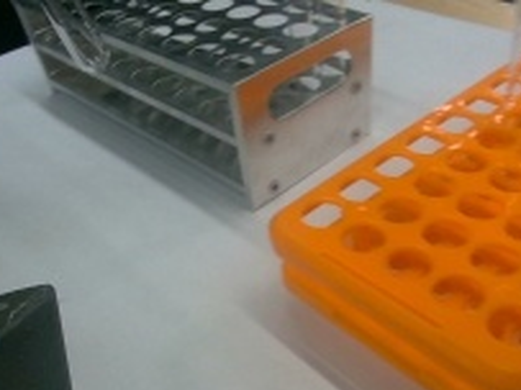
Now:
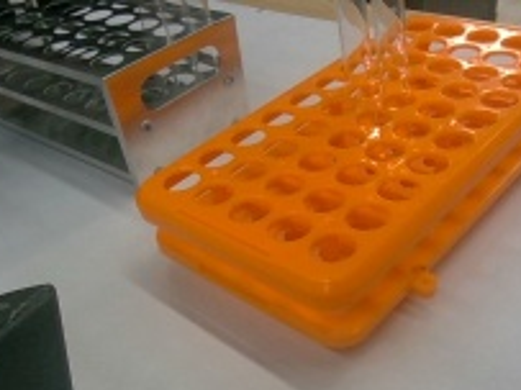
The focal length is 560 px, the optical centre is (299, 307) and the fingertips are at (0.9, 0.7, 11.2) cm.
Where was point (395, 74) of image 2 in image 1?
out of view
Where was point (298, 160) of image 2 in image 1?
[457, 202]
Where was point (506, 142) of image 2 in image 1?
out of view
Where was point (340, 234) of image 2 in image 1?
out of view
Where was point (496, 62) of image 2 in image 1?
out of view
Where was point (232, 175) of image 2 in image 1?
[380, 214]
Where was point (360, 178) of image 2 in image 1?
out of view
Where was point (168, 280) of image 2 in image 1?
[289, 318]
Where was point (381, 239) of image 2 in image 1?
out of view
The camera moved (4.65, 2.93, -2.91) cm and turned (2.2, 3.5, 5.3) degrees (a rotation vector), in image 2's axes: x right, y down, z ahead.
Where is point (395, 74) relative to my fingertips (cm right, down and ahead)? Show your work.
In image 1: out of view, so can't triangulate
Estimated depth ≈ 30.3 cm
Right of the camera = (x − centre x) × depth / focal length = (395 − 299) × 30.3 / 560 = 5.2 cm
Down from the camera = (y − centre y) × depth / focal length = (74 − 307) × 30.3 / 560 = -12.6 cm
Offset = (right, down, depth) − fingertips = (5.2, -12.6, 30.3) − (0.9, 0.7, 11.2) = (4.3, -13.3, 19.1) cm
Between the fingers? no
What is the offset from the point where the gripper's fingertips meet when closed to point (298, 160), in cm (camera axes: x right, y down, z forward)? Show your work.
In image 1: (457, 202)
Lens distortion: small
Without the rotation = (457, 202) rotated by (-2.2, -3.5, -5.3) degrees = (411, 213)
Shift in x = 411 − 298 = 113 px
Pixels from centre = 411 − 299 = 112 px
Depth = (focal length × move right − pixels from centre × move ahead) / shift = (560 × 4.65 − 112 × (-2.91)) / 113 = (2604 − (-325.92)) / 113 = 2929.92 / 113 = 25.9 cm
Right of the camera = (x − centre x) × depth / focal length = (298 − 299) × 25.9 / 560 = 0.0 cm
Down from the camera = (y − centre y) × depth / focal length = (160 − 307) × 25.9 / 560 = -6.8 cm
Offset = (right, down, depth) − fingertips = (0.0, -6.8, 25.9) − (0.9, 0.7, 11.2) = (-0.9, -7.5, 14.7) cm
Between the fingers? no
